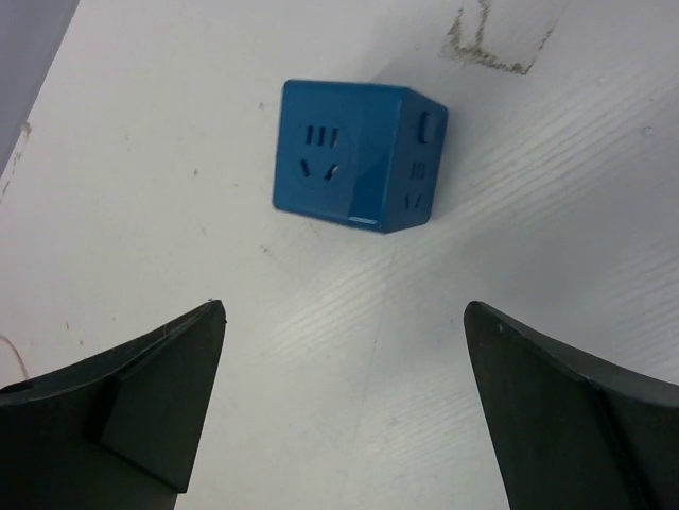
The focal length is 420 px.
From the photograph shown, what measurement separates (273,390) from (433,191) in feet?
0.590

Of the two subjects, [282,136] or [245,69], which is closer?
[282,136]

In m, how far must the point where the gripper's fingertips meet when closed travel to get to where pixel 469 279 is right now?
0.092

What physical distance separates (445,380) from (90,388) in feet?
0.624

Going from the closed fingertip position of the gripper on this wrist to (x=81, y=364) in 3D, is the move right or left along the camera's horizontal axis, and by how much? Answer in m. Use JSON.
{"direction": "left", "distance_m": 0.055}

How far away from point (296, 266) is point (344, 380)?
7.9 cm

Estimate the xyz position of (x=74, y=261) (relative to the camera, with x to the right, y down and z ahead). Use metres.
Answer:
(-0.266, 0.000, 0.402)

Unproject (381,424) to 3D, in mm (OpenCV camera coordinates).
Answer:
(20, 100, 255)

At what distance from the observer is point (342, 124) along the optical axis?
6.80 inches

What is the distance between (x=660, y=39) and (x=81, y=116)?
410mm

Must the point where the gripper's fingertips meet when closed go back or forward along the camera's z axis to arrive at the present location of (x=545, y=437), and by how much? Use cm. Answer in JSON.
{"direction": "back", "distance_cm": 6.0}

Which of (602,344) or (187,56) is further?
(187,56)

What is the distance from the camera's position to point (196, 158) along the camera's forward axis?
0.299 metres

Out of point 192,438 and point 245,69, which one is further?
point 245,69

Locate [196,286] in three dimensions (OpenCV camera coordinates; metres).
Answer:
(-0.116, 0.019, 0.319)

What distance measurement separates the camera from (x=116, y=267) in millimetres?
368

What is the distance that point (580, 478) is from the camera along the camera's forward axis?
0.249 ft

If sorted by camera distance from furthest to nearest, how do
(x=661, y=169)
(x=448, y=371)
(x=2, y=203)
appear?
(x=2, y=203) → (x=448, y=371) → (x=661, y=169)

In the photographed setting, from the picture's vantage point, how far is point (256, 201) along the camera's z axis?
277 millimetres

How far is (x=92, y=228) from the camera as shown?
14.86 inches

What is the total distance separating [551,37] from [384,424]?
22.1 cm

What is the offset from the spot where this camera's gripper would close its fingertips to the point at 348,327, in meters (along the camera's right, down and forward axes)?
(0.002, 0.023, 0.107)

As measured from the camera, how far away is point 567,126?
0.602 ft

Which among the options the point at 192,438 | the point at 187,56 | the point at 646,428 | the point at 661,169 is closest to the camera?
the point at 646,428

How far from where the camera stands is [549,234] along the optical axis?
0.636ft

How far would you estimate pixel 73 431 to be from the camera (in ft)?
0.227

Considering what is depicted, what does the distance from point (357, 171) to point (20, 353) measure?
52.8 centimetres
